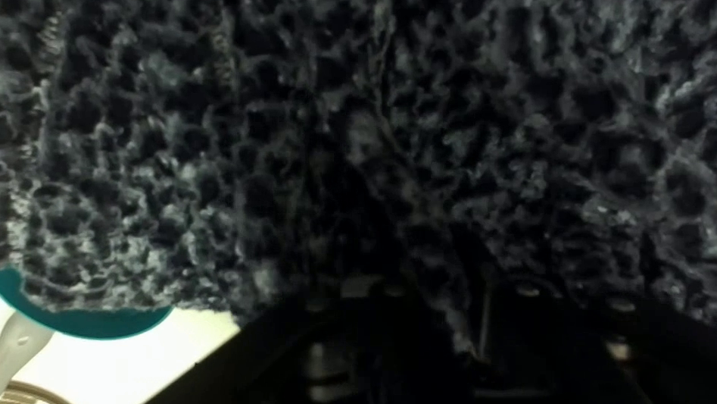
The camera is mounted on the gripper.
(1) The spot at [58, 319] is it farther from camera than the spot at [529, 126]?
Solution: Yep
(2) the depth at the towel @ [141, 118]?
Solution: ~16.6 centimeters
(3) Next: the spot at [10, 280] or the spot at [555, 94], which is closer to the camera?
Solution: The spot at [555, 94]
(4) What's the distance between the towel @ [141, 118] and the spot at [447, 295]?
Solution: ~10.4 centimeters
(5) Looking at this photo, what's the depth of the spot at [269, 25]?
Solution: ~15.0 centimeters
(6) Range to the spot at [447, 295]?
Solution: ~13.6 centimeters
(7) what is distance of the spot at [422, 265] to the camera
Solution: ~13.9 centimeters
